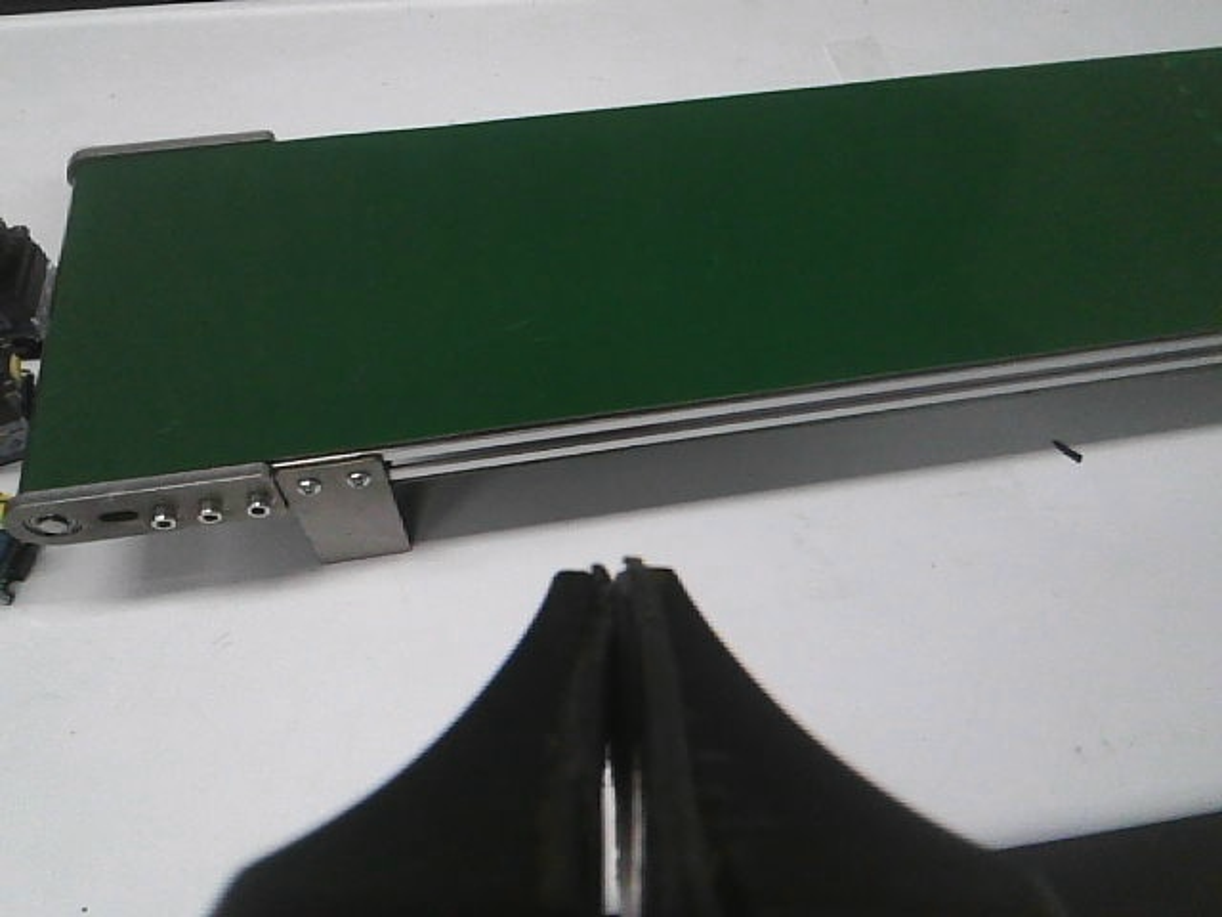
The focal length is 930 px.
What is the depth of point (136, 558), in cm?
35.5
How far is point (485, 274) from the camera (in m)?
0.344
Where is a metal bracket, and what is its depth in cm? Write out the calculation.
Position in the image: (340, 497)
Opposite edges: (295, 514), (393, 500)
Size in pixels = √((393 − 295)² + (514 − 500)²) = 99 px
Actual size ≈ 3.3 cm
Distance from the camera = focal length × actual size / size in pixels = 930 × 3.3 / 99 = 31.0 cm
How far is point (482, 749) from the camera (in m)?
0.075
